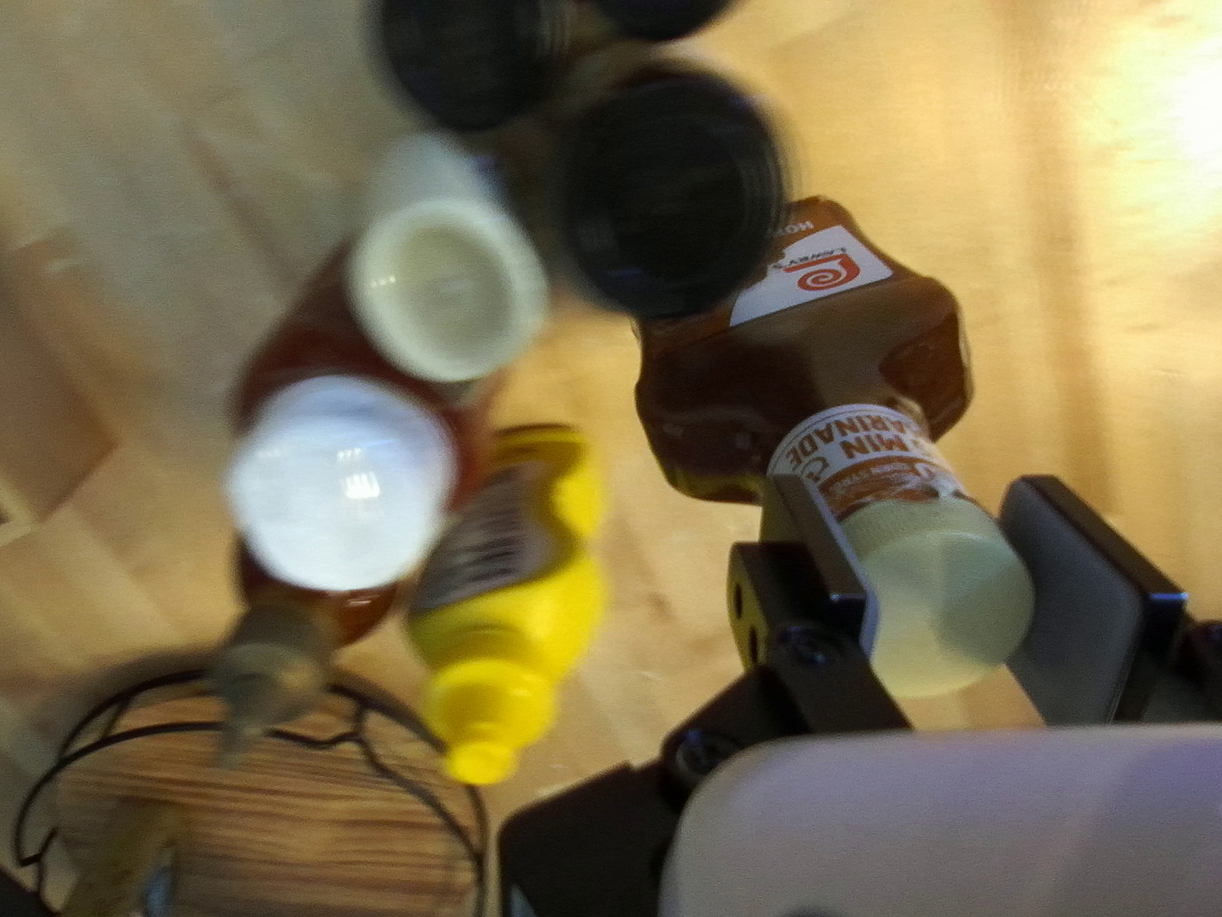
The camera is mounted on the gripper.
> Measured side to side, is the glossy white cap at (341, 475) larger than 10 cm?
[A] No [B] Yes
A
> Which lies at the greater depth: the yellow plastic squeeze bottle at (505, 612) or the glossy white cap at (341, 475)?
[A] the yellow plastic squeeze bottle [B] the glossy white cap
A
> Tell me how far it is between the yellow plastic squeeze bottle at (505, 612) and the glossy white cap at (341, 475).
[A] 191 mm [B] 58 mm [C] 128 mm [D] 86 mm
D
